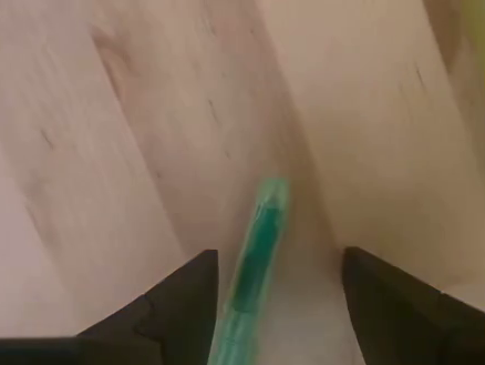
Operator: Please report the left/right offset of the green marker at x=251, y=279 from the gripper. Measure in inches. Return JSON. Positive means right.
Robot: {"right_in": -0.4}
